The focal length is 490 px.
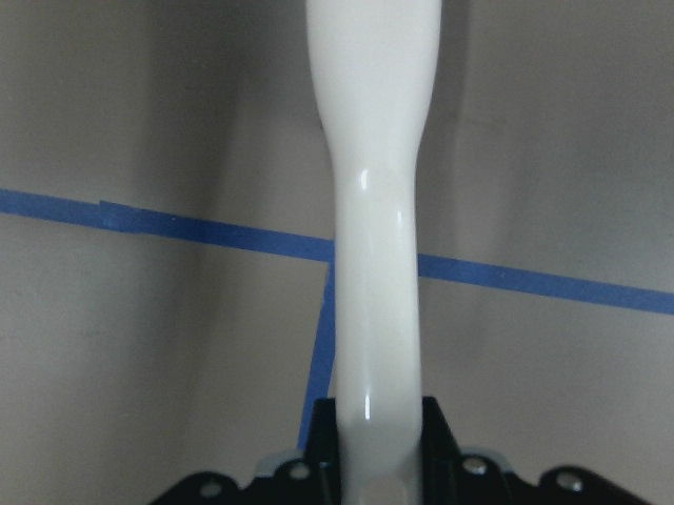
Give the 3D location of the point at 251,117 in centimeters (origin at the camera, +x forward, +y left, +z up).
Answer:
(19.7, 3.5, 5.5)

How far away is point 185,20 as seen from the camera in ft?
0.621

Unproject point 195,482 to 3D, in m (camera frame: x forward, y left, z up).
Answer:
(0.106, 0.031, -0.050)

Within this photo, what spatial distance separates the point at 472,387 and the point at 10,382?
8.14 inches

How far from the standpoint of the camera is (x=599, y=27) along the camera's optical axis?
197 millimetres

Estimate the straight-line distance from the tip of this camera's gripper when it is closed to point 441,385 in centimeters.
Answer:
7.3

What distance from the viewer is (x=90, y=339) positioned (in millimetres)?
212

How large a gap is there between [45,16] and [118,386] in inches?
6.07

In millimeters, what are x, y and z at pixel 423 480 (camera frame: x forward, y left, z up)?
(135, -24, -62)

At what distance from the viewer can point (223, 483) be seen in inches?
4.25

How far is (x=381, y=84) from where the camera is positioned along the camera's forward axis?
13.1 cm

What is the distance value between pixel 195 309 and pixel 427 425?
116mm

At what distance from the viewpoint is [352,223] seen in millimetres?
132

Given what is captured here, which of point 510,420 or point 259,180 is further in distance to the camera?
point 510,420

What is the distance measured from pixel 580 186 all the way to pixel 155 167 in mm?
179

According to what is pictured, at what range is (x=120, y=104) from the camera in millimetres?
194

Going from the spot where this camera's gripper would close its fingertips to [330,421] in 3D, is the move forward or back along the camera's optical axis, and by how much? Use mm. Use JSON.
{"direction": "back", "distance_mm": 19}

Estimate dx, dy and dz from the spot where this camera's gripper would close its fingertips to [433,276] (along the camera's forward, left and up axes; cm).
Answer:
(5.4, -2.9, 4.8)

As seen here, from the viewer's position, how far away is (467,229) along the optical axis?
0.211 meters

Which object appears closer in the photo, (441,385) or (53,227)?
(53,227)

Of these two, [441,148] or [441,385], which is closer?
[441,148]

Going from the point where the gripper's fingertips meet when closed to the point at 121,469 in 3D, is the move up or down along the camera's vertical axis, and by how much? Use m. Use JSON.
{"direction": "down", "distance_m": 0.042}

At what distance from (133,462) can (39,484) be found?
45mm

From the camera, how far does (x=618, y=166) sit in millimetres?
209

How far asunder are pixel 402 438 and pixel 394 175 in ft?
0.227
